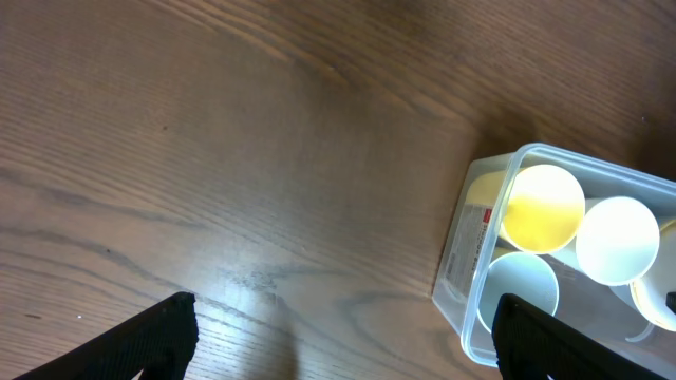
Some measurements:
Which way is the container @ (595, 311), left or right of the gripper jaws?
Right.
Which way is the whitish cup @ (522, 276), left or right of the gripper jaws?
Right.
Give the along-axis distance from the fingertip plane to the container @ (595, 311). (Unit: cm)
22.7 cm.
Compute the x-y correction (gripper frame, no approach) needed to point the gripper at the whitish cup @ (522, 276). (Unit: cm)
15.9 cm right and 12.6 cm down.
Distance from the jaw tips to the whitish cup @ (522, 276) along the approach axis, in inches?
6.5 in.
